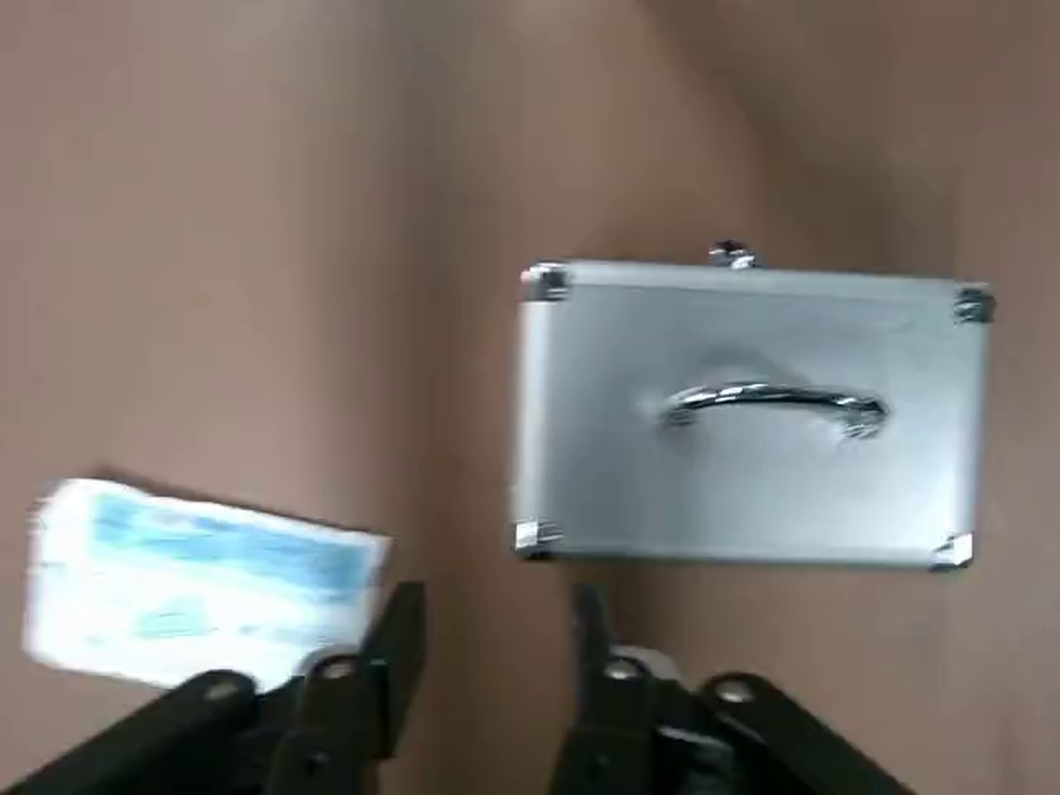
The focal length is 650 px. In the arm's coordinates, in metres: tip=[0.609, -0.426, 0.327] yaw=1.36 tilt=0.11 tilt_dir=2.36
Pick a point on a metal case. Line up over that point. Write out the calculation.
Metal case: pixel (716, 413)
Going straight down, the gripper lands at: (502, 460)
Offset right in the picture: about 0.113 m
Offset up in the picture: about 0.042 m
Picture right, in the arm's axes = (cos(yaw), sin(yaw)) = (cos(1.36), sin(1.36)) = (0.209, 0.978)
Picture up, in the arm's axes = (-sin(yaw), cos(yaw)) = (-0.978, 0.209)
Move = offset right * picture right + offset up * picture up = 0.113 * (0.209, 0.978) + 0.042 * (-0.978, 0.209) = (-0.017, 0.119) m
New position = tip + move = (0.609, -0.426) + (-0.017, 0.119) = (0.592, -0.307) m
Length of the move = sqrt((-0.017)^2 + 0.119^2) = 0.120 m
Already lined up (within 0.02 m)? 0.120 >= 0.02, so no
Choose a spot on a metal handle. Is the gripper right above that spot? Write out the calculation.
Metal handle: pixel (863, 413)
Going straight down, the gripper lands at: (502, 460)
Offset right in the picture: about 0.192 m
Offset up in the picture: about 0.041 m
Picture right, in the arm's axes = (cos(yaw), sin(yaw)) = (cos(1.36), sin(1.36)) = (0.209, 0.978)
Picture up, in the arm's axes = (-sin(yaw), cos(yaw)) = (-0.978, 0.209)
Move = offset right * picture right + offset up * picture up = 0.192 * (0.209, 0.978) + 0.041 * (-0.978, 0.209) = (0.000, 0.196) m
New position = tip + move = (0.609, -0.426) + (0.000, 0.196) = (0.609, -0.230) m
Length of the move = sqrt(0.000^2 + 0.196^2) = 0.196 m
Lined up (within 0.02 m)? 0.196 >= 0.02, so no
